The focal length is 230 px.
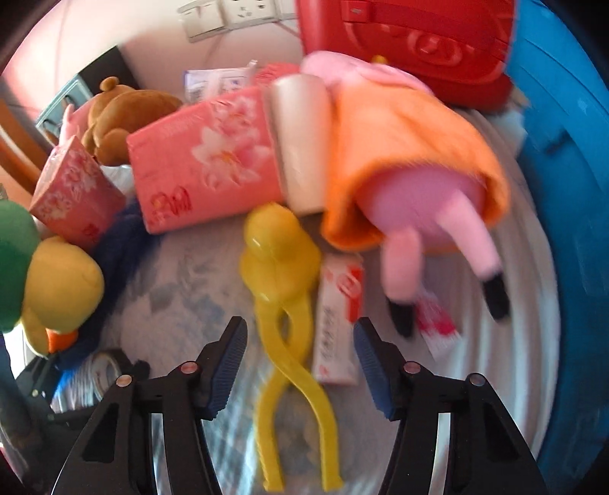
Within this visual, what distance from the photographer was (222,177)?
153 mm

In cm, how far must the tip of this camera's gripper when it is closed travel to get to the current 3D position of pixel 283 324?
2.4

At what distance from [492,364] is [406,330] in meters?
0.080

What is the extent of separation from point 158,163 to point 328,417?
214 millimetres

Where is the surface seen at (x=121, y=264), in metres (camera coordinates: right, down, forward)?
(-0.177, 0.007, 0.177)

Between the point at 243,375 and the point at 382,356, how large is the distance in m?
0.101

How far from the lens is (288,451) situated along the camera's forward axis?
0.115 meters

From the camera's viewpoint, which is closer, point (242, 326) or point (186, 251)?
point (242, 326)

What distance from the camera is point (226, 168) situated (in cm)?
15.0

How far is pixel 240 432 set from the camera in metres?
0.124

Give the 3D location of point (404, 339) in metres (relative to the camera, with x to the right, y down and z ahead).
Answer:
(0.065, 0.054, 0.137)

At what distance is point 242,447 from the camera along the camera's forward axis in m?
0.118

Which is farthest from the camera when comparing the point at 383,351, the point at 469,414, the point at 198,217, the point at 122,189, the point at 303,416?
the point at 122,189

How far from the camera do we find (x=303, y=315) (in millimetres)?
142

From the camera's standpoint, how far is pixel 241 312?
6.14 inches

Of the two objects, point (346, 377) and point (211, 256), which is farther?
point (211, 256)

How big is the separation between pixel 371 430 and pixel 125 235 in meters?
0.268

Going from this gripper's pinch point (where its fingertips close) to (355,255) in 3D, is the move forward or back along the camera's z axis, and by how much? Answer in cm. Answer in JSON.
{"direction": "forward", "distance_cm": 3.4}

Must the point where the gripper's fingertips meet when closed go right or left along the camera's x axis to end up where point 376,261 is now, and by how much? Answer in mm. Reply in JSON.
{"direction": "right", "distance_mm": 50}

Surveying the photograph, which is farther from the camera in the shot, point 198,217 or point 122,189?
point 122,189

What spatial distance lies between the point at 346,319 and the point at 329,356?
1.04 inches

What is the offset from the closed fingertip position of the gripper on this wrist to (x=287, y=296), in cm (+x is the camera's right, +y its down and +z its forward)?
(-1.1, -1.3, 1.4)

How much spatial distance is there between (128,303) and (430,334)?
0.247 m

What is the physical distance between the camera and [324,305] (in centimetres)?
15.0

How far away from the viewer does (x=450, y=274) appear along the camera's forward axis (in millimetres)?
149

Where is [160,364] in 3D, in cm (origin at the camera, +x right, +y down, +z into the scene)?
(-11.2, 8.4, 14.5)

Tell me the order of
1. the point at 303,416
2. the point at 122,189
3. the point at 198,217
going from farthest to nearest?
the point at 122,189 > the point at 198,217 > the point at 303,416
